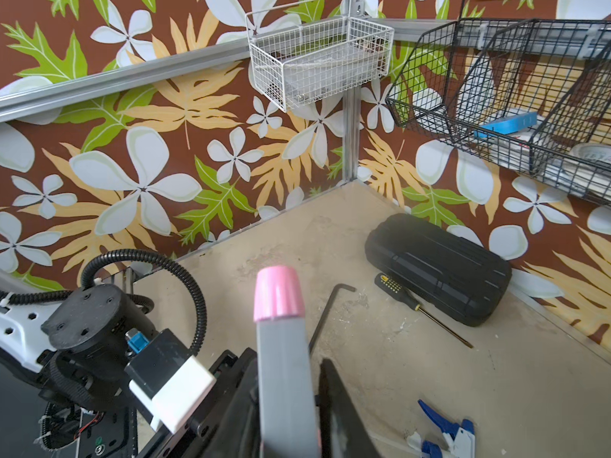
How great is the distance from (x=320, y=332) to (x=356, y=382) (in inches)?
3.96

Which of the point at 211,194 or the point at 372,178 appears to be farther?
the point at 372,178

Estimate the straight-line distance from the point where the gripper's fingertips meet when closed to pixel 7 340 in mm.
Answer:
321

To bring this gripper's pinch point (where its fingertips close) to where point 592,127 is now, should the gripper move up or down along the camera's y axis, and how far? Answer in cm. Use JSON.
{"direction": "up", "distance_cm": 17.4}

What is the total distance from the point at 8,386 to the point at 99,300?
54.0 centimetres

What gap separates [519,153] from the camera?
0.320 m

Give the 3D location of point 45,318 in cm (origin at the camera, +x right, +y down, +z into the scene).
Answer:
(-26.4, 8.4, 24.3)

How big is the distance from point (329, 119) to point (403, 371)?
2.038 feet

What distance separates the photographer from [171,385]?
14.9 cm

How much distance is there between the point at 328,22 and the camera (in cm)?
59.5

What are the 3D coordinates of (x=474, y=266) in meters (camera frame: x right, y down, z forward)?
(0.311, 0.064, 0.499)

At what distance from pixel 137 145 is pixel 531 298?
2.837ft

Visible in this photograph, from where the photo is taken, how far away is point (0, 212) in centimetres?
46.3

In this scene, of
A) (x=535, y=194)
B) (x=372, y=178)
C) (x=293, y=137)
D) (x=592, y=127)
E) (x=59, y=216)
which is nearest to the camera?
(x=592, y=127)

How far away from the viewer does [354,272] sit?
597 mm

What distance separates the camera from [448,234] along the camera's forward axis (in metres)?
0.562

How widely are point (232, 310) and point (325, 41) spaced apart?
621mm

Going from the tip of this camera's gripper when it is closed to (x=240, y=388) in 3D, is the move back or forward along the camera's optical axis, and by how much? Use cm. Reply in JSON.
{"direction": "back", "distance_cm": 1.7}

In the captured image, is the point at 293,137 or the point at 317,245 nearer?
the point at 317,245

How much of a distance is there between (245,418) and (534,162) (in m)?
0.392

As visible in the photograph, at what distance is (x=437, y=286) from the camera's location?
1.590 ft

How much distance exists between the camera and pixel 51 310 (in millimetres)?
247

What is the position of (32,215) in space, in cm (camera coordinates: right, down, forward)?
(-56.8, -2.5, 49.4)

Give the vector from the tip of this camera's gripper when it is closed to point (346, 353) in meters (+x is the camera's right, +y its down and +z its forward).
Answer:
(0.079, 0.160, 0.378)

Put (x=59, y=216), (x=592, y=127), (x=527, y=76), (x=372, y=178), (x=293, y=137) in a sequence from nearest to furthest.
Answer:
(x=592, y=127)
(x=527, y=76)
(x=59, y=216)
(x=293, y=137)
(x=372, y=178)

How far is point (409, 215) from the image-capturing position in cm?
61.1

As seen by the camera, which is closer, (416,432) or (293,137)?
(416,432)
